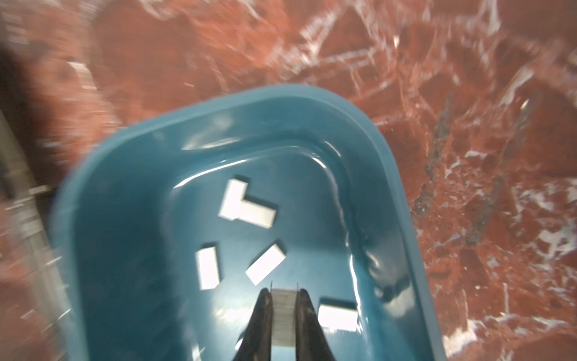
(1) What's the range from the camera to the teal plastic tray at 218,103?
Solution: 3.8 inches
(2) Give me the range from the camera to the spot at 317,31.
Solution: 6.4 inches
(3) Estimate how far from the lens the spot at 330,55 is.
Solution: 6.3 inches
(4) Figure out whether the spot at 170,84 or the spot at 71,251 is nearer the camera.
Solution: the spot at 71,251
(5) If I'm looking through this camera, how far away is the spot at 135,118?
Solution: 6.7 inches
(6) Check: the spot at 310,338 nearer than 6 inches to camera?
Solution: yes
